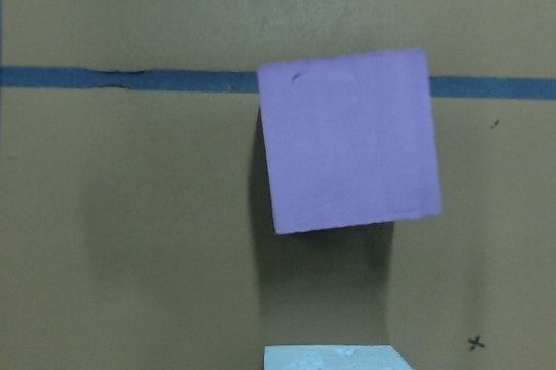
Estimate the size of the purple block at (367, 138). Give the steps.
Real size ≈ 6.7 cm
Endpoints: (266, 149), (433, 132)
Size in the image = √((433 − 266)² + (149 − 132)²) = 168 px
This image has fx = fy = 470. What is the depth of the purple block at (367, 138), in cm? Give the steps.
Distance = focal length × real size ÷ size in the image = 470 × 6.7 ÷ 168 = 18.7 cm
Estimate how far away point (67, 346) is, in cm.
23.8
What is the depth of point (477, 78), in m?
0.240
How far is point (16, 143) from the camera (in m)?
0.244
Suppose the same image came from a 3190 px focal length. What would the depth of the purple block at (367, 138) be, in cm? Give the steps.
Distance = focal length × real size ÷ size in the image = 3190 × 6.7 ÷ 168 = 127.2 cm
